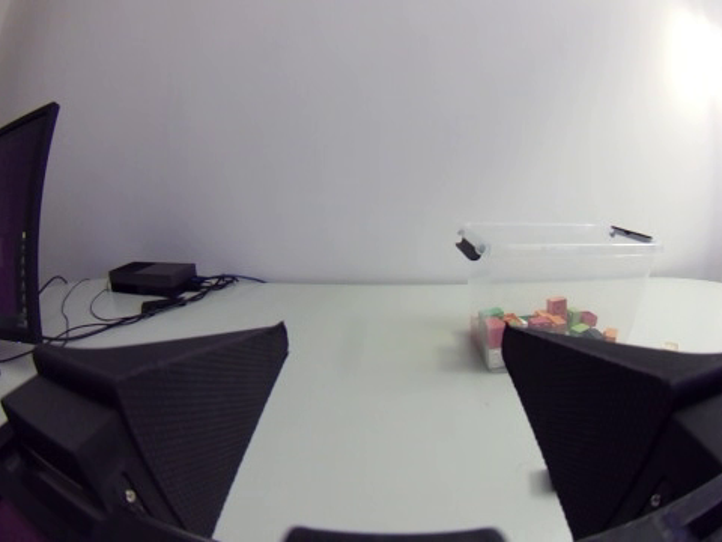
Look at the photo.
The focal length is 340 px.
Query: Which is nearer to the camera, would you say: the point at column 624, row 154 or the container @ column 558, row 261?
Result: container @ column 558, row 261
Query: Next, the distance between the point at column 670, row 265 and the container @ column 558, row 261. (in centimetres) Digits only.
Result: 79.6
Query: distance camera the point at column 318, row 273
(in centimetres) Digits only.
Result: 84.0
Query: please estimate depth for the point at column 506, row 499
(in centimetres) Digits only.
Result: 22.2
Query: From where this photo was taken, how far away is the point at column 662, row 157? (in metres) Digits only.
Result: 0.641
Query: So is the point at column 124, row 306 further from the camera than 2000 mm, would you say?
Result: no
